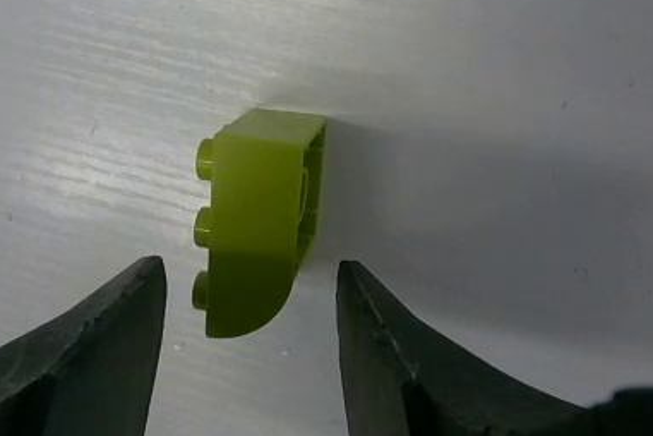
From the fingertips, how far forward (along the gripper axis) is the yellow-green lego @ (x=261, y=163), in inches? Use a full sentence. Projected onto the approach axis, the distance from the fingertips to the yellow-green lego @ (x=261, y=163) comes to 0.3 in.
